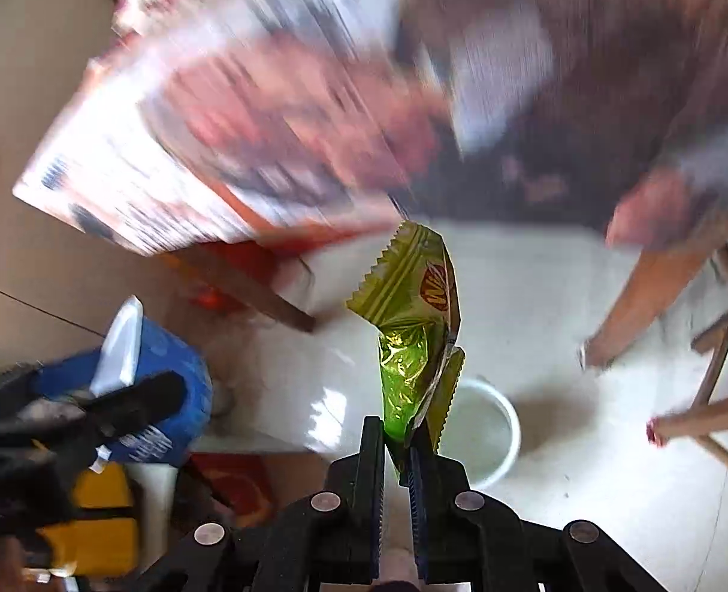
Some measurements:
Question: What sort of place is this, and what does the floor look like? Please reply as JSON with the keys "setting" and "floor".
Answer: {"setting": "indoor room with wooden furniture legs", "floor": "pale, smooth and shiny"}

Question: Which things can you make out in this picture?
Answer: I can see a green wrapper held in black gripper jaws, a blue container, a round white container on the floor, wooden legs and a blurry printed sheet with a face on it.

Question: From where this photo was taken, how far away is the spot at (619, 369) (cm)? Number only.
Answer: 58.0

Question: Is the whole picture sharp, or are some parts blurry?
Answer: The middle is fairly clear, but the upper part is smeared by motion blur.

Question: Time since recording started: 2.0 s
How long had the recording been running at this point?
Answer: 2.0 seconds

